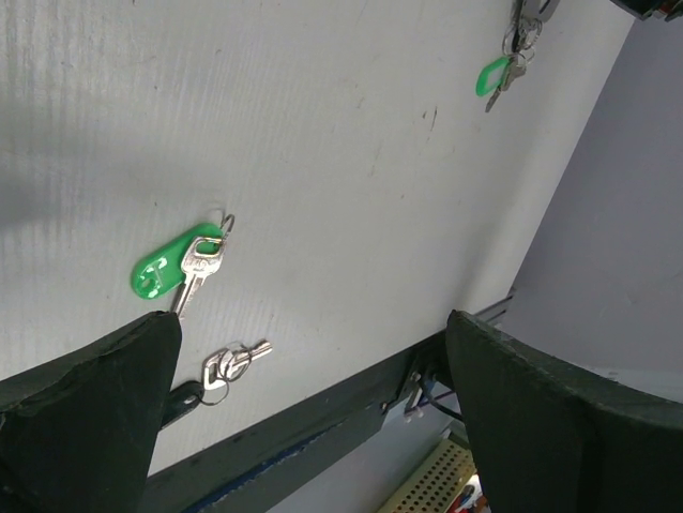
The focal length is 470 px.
Rejecting the object shown lower in the frame, which of the green-capped key at (176, 265) or the black-capped key at (224, 366) would be chosen?
A. the green-capped key
B. the black-capped key
Answer: A. the green-capped key
If I slice the image with a vertical cut through the gripper, which piece, left or right, would not contain the black-capped key at (224, 366)?
A. left
B. right
Answer: B. right
With the least rotation, the arm should get the green-capped key at (176, 265) off the edge of the image. Should the camera yaw right or left?
A. left
B. right
Answer: B. right
